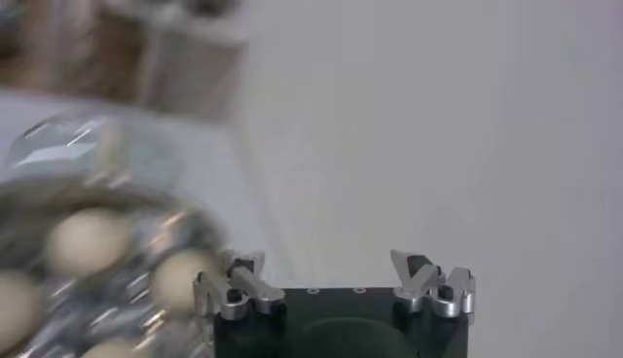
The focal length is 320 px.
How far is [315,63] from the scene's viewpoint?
0.684 meters

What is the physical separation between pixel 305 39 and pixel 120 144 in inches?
18.68

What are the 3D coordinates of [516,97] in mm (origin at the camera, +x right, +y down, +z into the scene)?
(231, -100, 363)

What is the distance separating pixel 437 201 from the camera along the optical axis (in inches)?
16.73

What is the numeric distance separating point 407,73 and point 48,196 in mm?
500

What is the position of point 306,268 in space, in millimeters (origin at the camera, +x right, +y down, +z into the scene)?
(-16, 170, 652)

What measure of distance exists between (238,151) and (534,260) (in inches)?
29.59

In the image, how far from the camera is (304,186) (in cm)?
67.9

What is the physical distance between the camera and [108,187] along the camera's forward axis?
1.306 ft

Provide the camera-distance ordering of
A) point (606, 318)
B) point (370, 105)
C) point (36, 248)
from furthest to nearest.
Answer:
point (370, 105), point (36, 248), point (606, 318)

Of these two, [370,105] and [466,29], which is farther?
[370,105]

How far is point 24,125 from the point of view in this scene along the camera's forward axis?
655 millimetres

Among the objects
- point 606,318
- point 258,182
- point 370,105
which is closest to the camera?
point 606,318

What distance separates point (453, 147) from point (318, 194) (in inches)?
11.28

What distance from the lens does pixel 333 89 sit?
0.626 meters

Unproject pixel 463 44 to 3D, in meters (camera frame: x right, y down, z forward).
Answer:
(0.198, -0.186, 0.421)

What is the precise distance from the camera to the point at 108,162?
0.633 metres

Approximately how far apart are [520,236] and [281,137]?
1.813ft

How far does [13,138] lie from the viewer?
2.038 ft

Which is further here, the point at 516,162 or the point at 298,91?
the point at 298,91

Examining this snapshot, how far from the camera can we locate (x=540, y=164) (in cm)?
33.6

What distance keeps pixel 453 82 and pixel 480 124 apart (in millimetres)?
73
